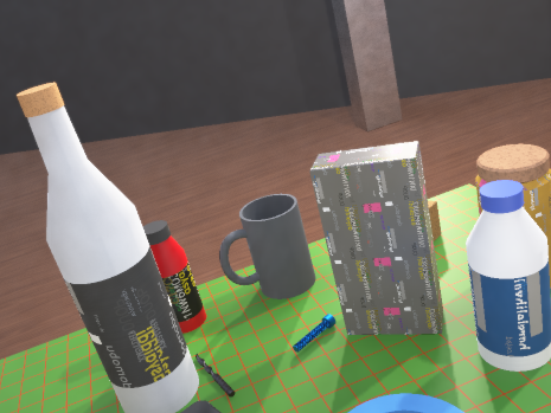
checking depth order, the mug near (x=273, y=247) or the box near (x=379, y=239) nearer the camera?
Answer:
box
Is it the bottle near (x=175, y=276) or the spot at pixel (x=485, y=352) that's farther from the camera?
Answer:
bottle near (x=175, y=276)
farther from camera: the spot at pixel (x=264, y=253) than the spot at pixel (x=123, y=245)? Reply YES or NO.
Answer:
YES
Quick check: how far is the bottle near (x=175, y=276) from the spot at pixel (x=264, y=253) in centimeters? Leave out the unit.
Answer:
9.8
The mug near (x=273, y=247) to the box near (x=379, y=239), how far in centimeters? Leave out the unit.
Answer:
14.8
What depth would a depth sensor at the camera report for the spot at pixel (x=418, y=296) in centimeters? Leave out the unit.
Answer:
52.8
